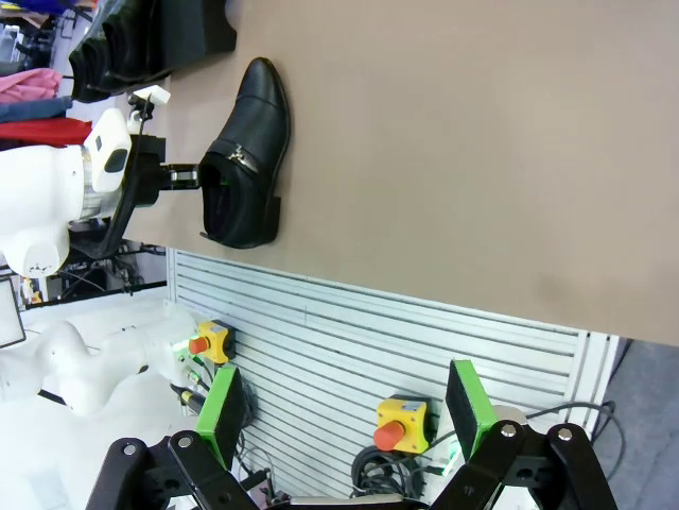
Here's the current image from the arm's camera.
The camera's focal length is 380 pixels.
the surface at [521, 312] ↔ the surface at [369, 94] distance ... 0.306 meters
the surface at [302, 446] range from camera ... 0.789 meters
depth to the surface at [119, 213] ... 0.384 meters
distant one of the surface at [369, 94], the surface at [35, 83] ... The surface at [35, 83]
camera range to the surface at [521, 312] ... 0.370 meters
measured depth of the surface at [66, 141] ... 1.529 meters
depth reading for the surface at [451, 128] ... 0.387 meters
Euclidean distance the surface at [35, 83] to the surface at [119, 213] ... 1.861 meters
